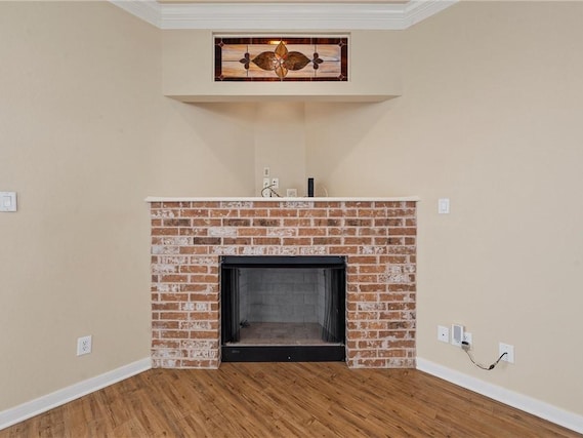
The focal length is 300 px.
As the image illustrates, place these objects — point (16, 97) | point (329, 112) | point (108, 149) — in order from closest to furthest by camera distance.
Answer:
1. point (16, 97)
2. point (108, 149)
3. point (329, 112)

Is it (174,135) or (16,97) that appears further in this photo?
(174,135)

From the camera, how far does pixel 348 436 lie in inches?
62.6

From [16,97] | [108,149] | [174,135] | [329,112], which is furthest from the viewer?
[329,112]

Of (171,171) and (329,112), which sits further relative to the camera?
(329,112)

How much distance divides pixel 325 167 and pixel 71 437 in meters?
2.66

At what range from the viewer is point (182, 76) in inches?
90.6

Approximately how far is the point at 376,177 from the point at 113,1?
2.29 m

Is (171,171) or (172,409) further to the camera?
(171,171)

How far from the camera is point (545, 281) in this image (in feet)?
5.88

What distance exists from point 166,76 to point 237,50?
579 millimetres

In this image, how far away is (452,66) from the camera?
2134 millimetres

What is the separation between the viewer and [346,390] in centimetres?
201

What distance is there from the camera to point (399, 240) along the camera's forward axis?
232cm

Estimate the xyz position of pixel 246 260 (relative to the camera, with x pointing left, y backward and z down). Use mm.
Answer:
(347, -2299, 310)

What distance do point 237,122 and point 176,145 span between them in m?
0.73

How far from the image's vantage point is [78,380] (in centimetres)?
189

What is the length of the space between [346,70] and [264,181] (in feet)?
4.24

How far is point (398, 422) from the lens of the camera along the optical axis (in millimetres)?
1716

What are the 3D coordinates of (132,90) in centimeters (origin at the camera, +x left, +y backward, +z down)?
(115, -215, -92)

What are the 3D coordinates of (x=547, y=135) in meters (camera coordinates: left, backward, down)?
(-1.43, -1.77, -0.46)

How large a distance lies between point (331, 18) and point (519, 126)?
4.86 feet

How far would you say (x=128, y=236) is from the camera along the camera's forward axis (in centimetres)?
213
